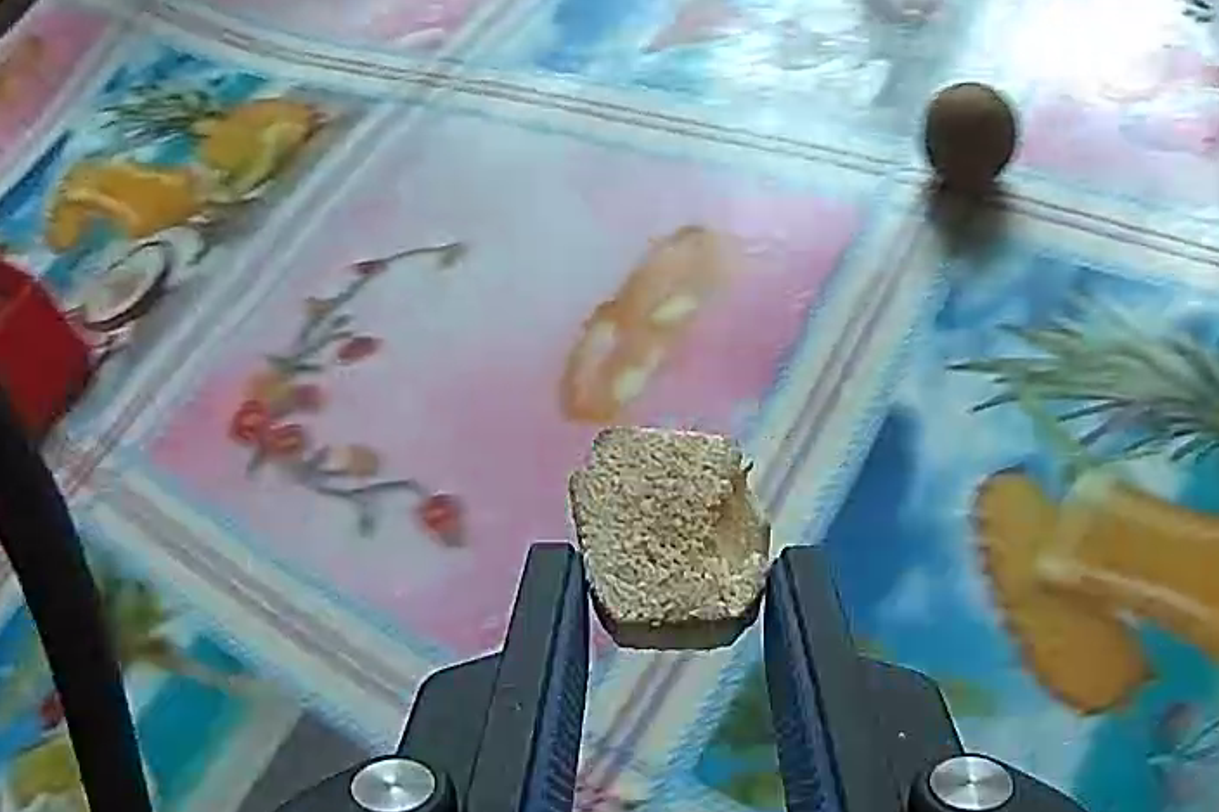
Tell me how wide the tan sesame-coated square snack is. I need it in cm. A rough figure will do. Say it as you would aloud. Answer: two centimetres
Which of the brown round fruit and the tan sesame-coated square snack is the camera farther from? Answer: the brown round fruit
